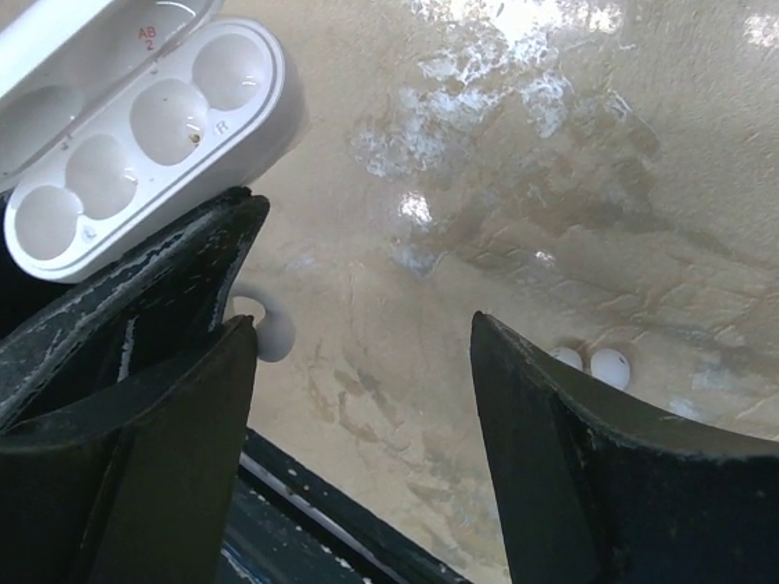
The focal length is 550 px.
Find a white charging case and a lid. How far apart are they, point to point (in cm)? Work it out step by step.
White charging case: pixel (119, 105), depth ≈ 10.0 cm
Lid: pixel (130, 3), depth ≈ 8.6 cm
Gap across the image ≈ 1.5 cm
Depth gap = 10.0 − 8.6 = 1.4 cm
Straight-line distance = √(gap across the image² + depth gap²) = √(1.5² + 1.4²) = 2.1 cm
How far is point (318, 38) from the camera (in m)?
0.24
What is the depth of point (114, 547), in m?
0.07
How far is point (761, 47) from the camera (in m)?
0.15
